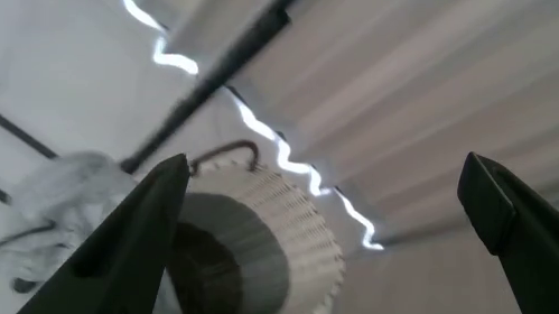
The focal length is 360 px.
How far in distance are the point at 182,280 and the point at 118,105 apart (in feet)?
1.787

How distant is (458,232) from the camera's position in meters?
1.186

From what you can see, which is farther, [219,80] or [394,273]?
[394,273]

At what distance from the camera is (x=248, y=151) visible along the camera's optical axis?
0.640 meters

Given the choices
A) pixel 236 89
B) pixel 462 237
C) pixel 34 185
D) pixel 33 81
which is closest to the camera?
pixel 34 185

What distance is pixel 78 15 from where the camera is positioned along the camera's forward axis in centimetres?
114.4

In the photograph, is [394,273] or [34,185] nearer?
[34,185]

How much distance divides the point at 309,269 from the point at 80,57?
0.884m

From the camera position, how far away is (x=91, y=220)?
456mm

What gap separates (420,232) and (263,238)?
853mm

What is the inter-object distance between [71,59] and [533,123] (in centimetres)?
140.5

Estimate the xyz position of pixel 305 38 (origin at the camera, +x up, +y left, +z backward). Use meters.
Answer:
(0.377, -0.085, -1.170)

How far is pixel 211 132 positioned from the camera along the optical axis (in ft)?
4.235

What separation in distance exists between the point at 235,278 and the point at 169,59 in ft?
2.610

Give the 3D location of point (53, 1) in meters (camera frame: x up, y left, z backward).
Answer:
(0.453, 0.659, -1.105)

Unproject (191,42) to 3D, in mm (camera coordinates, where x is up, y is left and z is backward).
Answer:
(386, 295, -1253)

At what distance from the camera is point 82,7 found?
3.831 ft

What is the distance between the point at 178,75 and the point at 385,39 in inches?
28.08

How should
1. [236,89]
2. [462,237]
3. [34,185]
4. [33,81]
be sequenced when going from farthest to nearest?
[236,89]
[462,237]
[33,81]
[34,185]

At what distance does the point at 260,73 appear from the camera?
131.4 centimetres

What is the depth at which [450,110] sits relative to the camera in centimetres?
114.0

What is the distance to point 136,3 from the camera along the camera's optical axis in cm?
127.9

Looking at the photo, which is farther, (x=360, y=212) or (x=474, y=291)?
(x=360, y=212)
